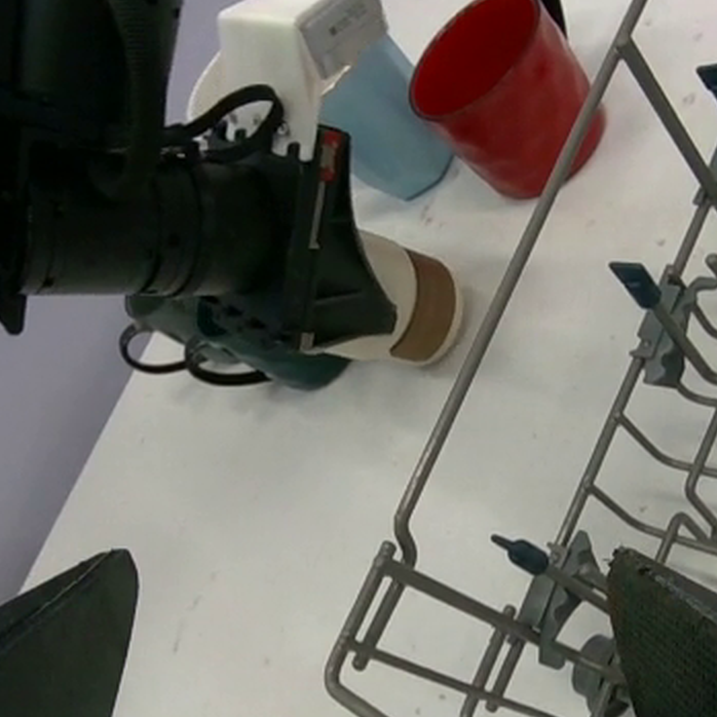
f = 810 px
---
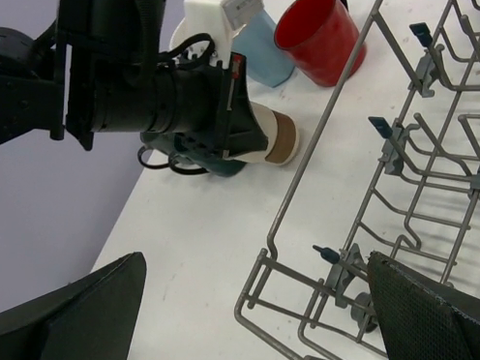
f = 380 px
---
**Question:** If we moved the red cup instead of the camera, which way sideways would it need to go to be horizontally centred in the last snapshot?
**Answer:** Left.

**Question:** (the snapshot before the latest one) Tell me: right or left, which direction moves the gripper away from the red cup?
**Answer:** Left.

